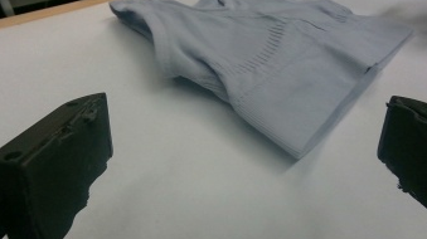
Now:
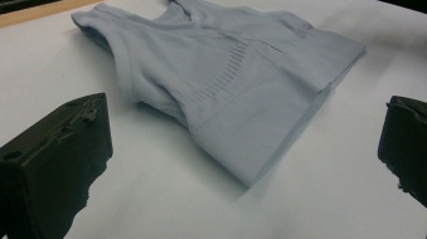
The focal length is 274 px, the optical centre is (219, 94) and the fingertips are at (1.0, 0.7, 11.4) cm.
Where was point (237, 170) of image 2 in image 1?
[283, 141]
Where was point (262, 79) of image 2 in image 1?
[305, 55]
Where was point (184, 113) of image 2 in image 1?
[224, 85]
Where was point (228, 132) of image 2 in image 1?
[272, 104]
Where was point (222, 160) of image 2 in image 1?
[266, 130]
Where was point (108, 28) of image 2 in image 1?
[146, 9]
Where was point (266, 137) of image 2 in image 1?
[312, 111]
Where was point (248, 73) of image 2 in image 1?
[289, 49]
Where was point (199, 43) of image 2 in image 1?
[236, 23]
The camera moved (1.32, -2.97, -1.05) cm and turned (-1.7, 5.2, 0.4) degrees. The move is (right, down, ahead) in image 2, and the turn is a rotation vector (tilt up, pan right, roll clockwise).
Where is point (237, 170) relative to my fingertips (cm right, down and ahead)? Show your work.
Match in image 1: (283, 141)
Lens distortion: small
With the camera's turn undone = (283, 141) rotated by (1.7, -5.2, -0.4) degrees = (257, 132)
Parallax in y = 132 - 170 = -38 px
Pixels from centre = 132 - 94 = 38 px
Depth = (focal length * move down - pixels from centre * move ahead) / parallax = (274 * (-2.97) - 38 * (-1.05)) / (-38) = (-813.78 - (-39.9)) / (-38) = -773.88 / (-38) = 20.4 cm
Right of the camera = (x - centre x) * depth / focal length = (237 - 219) * 20.4 / 274 = 1.3 cm
Down from the camera = (y - centre y) * depth / focal length = (170 - 94) * 20.4 / 274 = 5.7 cm
Offset = (right, down, depth) - fingertips = (1.3, 5.7, 20.4) - (1.0, 0.7, 11.4) = (0.3, 5.0, 9.0) cm
Between the fingers? no
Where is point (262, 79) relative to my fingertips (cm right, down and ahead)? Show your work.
Match in image 1: (305, 55)
Lens distortion: small
With the camera's turn undone = (305, 55) rotated by (1.7, -5.2, -0.4) degrees = (278, 47)
Parallax in y = 47 - 79 = -32 px
Pixels from centre = 47 - 94 = -47 px
Depth = (focal length * move down - pixels from centre * move ahead) / parallax = (274 * (-2.97) - (-47) * (-1.05)) / (-32) = (-813.78 - 49.35) / (-32) = -863.13 / (-32) = 27.0 cm
Right of the camera = (x - centre x) * depth / focal length = (262 - 219) * 27.0 / 274 = 4.2 cm
Down from the camera = (y - centre y) * depth / focal length = (79 - 94) * 27.0 / 274 = -1.5 cm
Offset = (right, down, depth) - fingertips = (4.2, -1.5, 27.0) - (1.0, 0.7, 11.4) = (3.2, -2.2, 15.6) cm
Between the fingers? no
